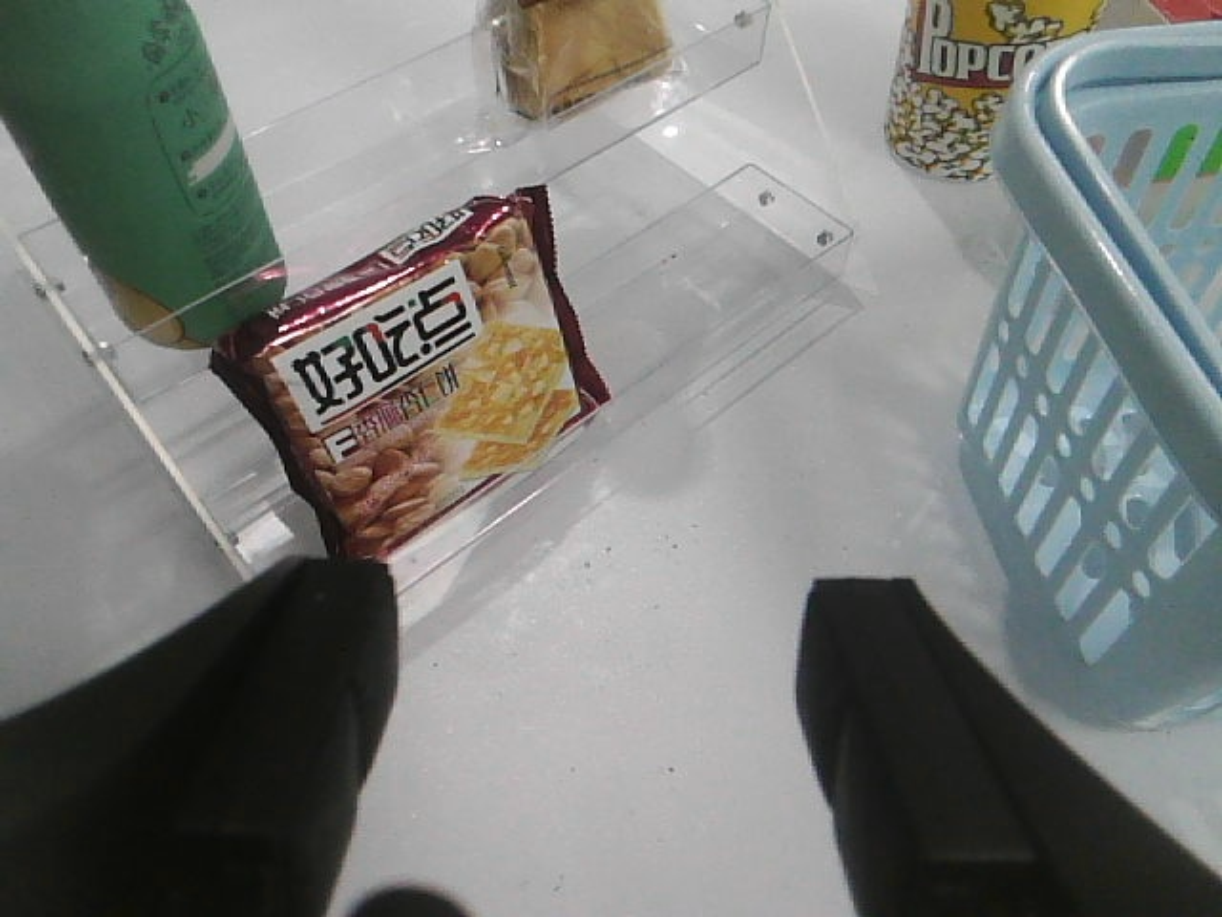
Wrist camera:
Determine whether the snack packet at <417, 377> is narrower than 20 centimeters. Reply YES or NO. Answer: YES
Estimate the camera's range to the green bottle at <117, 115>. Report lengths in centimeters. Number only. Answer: 28.1
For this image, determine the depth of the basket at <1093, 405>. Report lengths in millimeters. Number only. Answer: 326
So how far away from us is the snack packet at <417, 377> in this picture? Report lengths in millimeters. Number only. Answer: 368
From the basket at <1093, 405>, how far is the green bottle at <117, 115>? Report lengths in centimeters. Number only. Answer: 32.8
